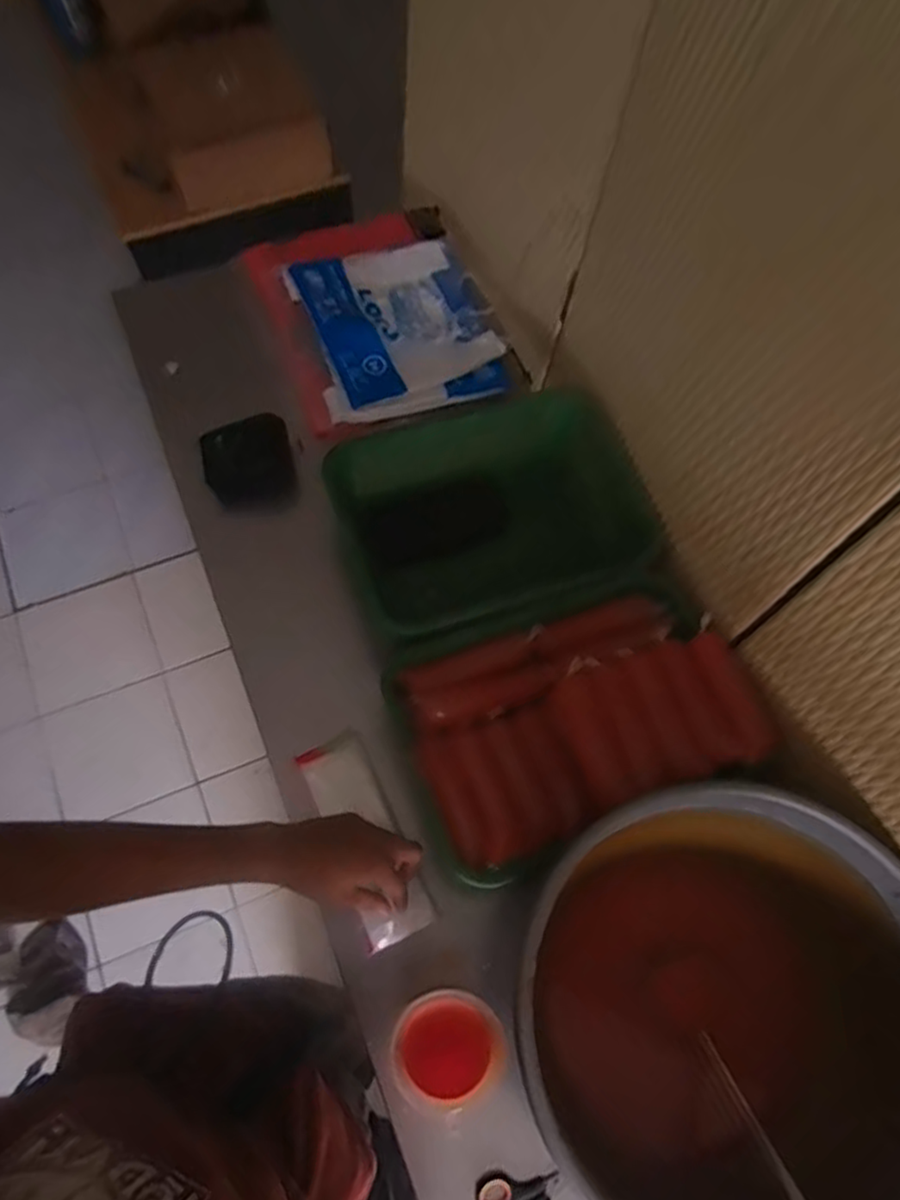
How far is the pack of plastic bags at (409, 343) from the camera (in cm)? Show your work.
Edge pixels: (323, 392), (509, 350)
True span ≈ 26.6 cm
Span in pixels = √((509 - 323)² + (392 - 350)²) = 191 px
Focal length ≈ 660 px
Distance from the camera = focal length · true span / span in pixels = 660 · 26.6 / 191 = 91.9 cm
